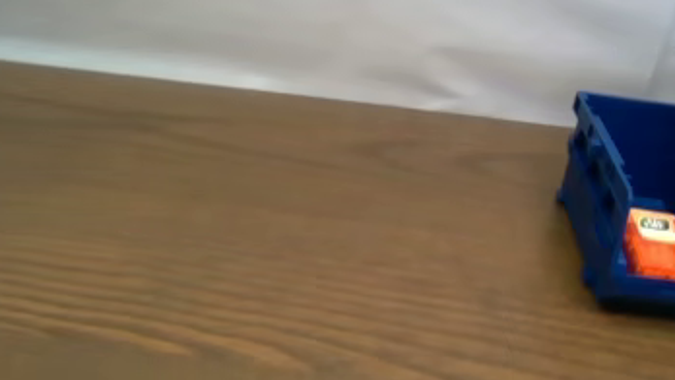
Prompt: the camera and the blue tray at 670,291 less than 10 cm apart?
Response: nope

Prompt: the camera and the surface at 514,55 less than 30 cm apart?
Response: nope

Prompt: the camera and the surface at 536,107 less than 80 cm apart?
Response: yep

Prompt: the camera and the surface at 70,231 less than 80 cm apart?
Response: yep

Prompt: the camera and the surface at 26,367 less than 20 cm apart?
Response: nope

